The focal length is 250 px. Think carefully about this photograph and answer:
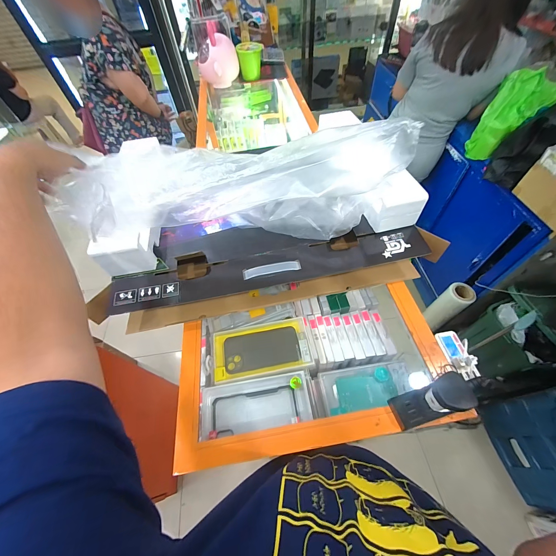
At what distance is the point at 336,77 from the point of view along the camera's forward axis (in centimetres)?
222.5

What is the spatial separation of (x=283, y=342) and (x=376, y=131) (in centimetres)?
38.9

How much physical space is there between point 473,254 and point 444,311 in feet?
1.17

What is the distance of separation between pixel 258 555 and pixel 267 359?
300mm

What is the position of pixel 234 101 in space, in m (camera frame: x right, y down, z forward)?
(-0.250, -1.011, 1.436)

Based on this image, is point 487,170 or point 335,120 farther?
point 487,170

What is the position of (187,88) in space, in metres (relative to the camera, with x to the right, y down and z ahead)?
(-0.728, -1.522, 2.011)

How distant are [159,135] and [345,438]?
1.89 metres

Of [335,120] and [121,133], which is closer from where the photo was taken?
[335,120]

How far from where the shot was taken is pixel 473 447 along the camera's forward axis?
4.202ft

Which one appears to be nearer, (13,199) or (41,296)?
(41,296)

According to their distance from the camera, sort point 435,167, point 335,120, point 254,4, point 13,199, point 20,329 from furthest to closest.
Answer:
point 254,4 → point 435,167 → point 335,120 → point 13,199 → point 20,329

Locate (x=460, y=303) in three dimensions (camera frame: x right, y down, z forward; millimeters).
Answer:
(933, 132, 1279)

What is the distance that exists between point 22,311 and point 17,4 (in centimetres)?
260.0

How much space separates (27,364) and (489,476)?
1.82 meters

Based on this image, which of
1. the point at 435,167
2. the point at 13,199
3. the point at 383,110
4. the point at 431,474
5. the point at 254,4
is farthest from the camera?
the point at 383,110

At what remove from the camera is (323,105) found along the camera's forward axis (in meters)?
2.39

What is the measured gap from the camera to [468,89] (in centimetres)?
108.0

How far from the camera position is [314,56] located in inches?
81.49

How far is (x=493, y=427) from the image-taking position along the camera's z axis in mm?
1300

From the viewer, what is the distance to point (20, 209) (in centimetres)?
27.1

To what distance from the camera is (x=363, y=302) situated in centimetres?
58.8

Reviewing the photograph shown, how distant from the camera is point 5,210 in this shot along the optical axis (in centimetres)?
26.3
